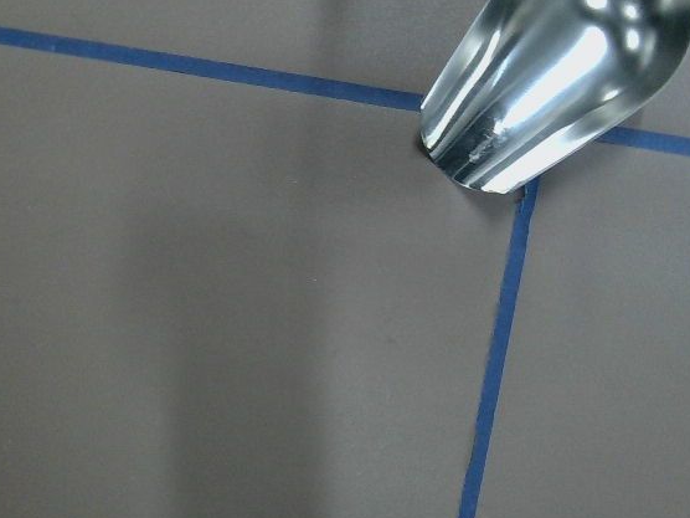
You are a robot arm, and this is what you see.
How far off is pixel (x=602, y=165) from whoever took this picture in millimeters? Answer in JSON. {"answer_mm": 327}
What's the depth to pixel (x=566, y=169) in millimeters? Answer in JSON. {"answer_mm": 328}
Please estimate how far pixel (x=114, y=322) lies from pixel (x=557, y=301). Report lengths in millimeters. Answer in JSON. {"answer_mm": 262}
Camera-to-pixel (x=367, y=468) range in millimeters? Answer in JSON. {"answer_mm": 344}
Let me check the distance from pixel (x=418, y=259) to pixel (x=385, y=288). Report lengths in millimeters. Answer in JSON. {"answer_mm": 26}
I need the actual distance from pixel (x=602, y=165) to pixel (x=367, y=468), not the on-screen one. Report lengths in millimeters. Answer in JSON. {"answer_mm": 224}
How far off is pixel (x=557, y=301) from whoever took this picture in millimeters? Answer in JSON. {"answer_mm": 333}
